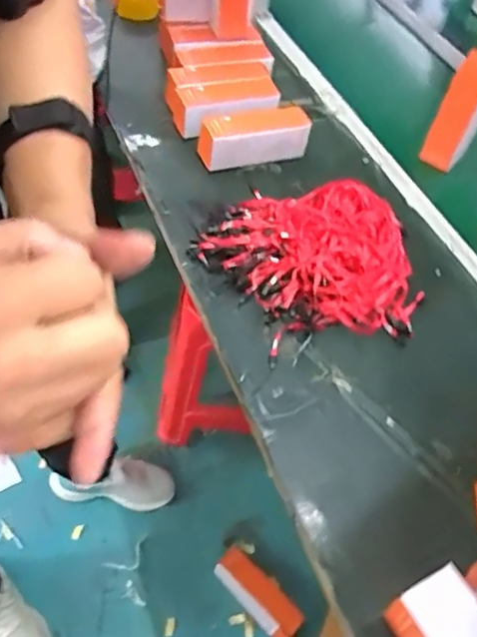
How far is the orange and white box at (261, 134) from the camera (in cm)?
95.4
